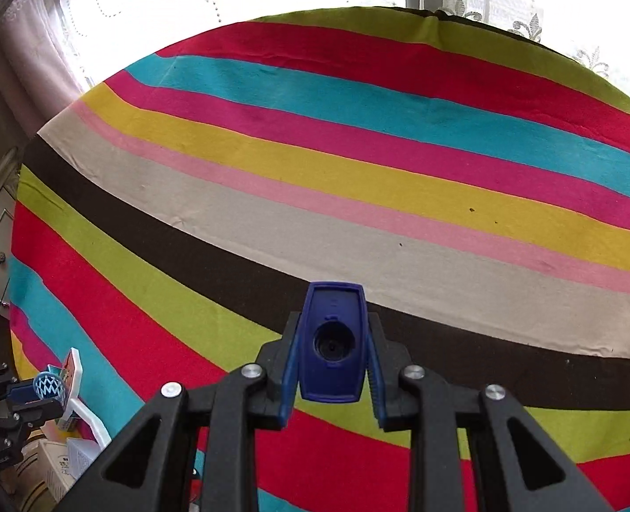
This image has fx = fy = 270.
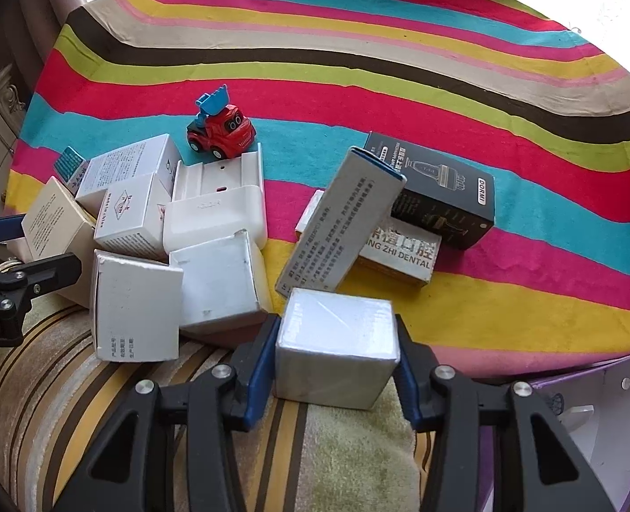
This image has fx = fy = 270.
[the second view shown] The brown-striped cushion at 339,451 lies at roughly 8.6 cm from the camera.
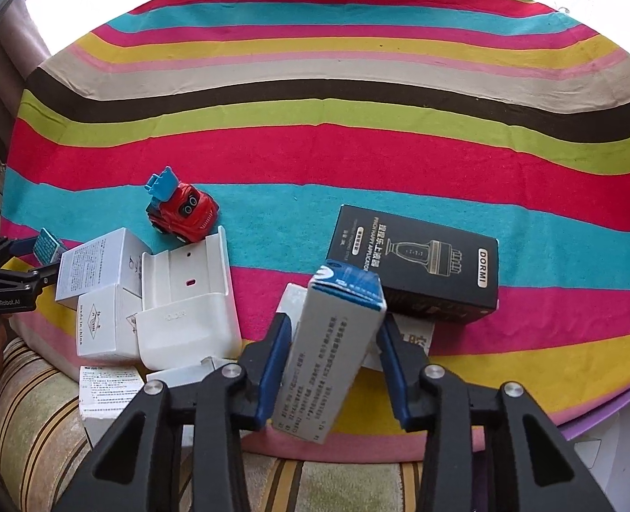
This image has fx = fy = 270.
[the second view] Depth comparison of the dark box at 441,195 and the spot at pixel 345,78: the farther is the spot at pixel 345,78.
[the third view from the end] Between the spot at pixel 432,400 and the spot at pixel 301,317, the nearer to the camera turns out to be the spot at pixel 432,400.
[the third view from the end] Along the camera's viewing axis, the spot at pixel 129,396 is 17.0 cm out.
